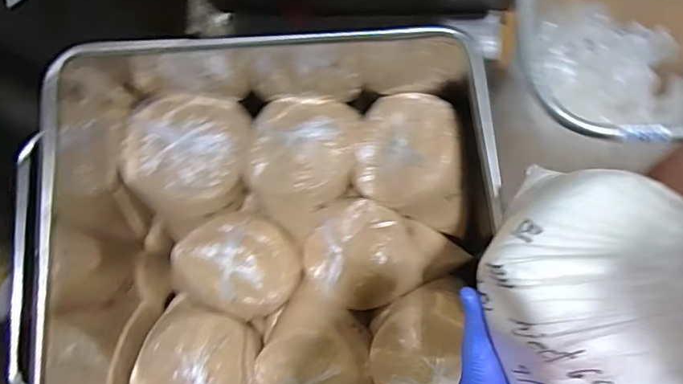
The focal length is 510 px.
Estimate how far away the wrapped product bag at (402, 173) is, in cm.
102.5
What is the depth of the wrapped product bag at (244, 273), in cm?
103.7
